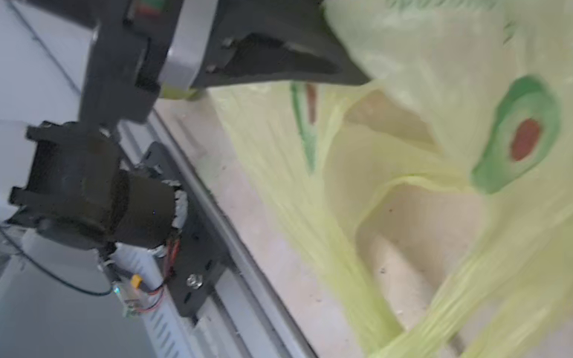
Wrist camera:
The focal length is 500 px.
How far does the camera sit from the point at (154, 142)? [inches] 21.1 inches, roughly.
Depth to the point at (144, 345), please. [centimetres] Depth: 48.8 centimetres.
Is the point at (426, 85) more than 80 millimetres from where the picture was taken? yes
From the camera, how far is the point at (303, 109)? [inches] The camera is 8.7 inches from the point at (303, 109).
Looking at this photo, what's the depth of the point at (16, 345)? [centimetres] It's about 67.4 centimetres away.
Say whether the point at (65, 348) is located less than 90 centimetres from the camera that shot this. yes
